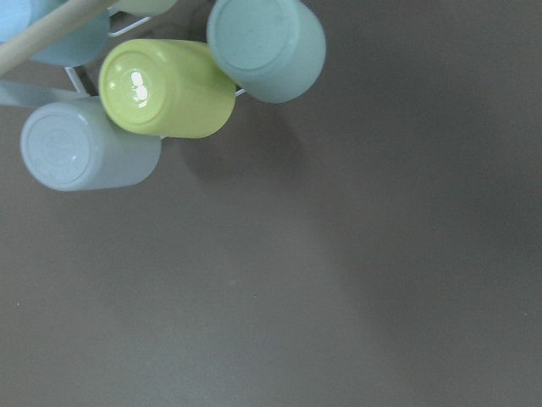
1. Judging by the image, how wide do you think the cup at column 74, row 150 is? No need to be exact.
Best guess: 6 centimetres.
